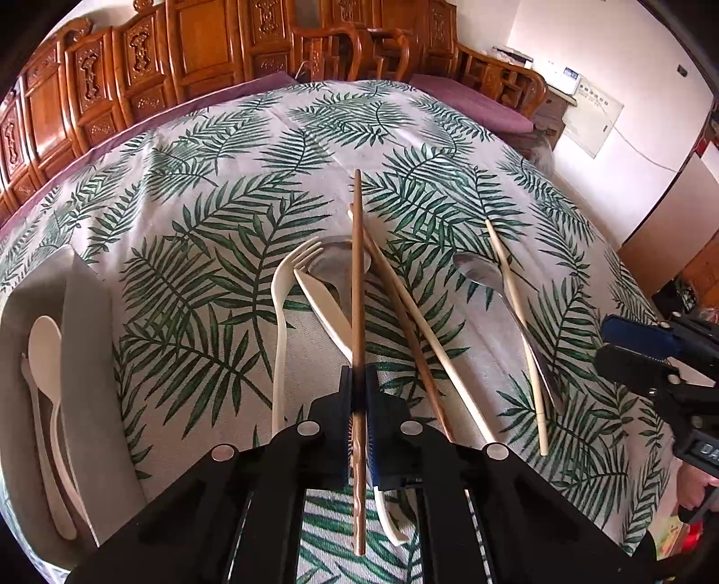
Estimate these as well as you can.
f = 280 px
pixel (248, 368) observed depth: 14 centimetres
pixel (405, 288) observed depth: 18 centimetres
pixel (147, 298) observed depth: 15 centimetres
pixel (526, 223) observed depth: 23 centimetres
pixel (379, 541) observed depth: 10 centimetres
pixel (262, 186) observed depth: 22 centimetres
